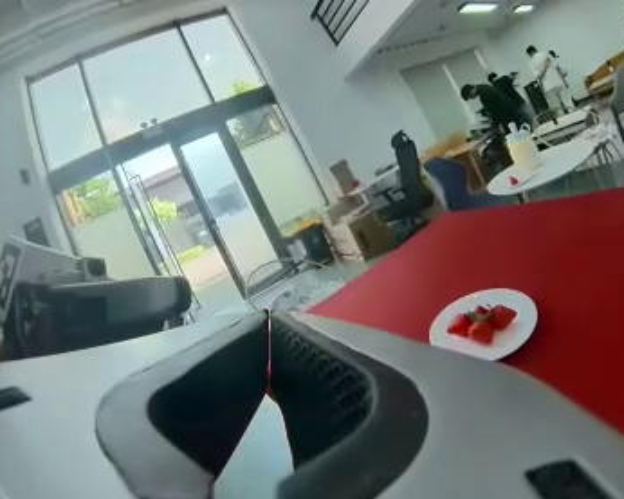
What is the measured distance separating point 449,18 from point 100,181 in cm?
601.1

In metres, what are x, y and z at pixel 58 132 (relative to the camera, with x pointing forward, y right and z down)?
(2.513, -3.435, -1.415)

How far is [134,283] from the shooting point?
0.15 meters

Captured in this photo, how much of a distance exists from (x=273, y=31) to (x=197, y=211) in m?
3.00

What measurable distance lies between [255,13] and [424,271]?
4575mm

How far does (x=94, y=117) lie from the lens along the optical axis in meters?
2.67

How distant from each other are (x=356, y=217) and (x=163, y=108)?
2.97m

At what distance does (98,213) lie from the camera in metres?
2.86

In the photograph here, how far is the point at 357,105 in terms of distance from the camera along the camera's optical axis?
12.429ft

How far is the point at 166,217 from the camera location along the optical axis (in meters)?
3.23

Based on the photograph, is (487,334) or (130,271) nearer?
(487,334)

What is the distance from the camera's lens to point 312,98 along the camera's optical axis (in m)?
3.54

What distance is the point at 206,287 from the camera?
3.52 metres

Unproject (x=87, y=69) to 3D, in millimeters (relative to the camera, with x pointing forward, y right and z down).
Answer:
(2549, -3247, -2465)

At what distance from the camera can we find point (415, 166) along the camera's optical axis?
2492mm

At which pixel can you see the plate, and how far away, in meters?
[486, 325], 0.345 meters

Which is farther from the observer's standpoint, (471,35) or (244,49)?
(471,35)

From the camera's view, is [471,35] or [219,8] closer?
[219,8]
